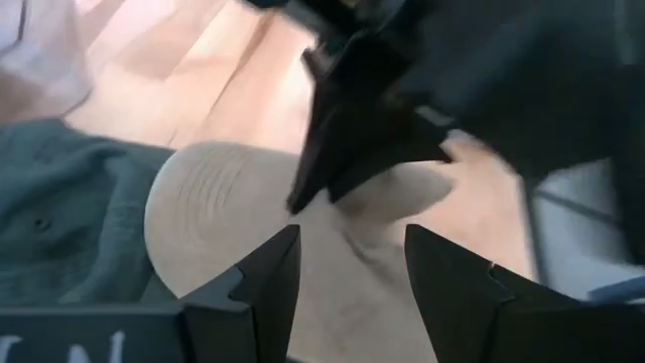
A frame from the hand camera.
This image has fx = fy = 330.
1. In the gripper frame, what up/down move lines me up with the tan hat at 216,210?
down 0.8 inches
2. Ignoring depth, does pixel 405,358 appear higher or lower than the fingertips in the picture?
lower
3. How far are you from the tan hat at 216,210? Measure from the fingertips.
about 4.1 inches
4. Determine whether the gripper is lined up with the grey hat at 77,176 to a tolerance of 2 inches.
no
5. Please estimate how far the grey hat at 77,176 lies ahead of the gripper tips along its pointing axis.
about 3.2 inches
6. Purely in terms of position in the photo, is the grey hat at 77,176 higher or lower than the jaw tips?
higher
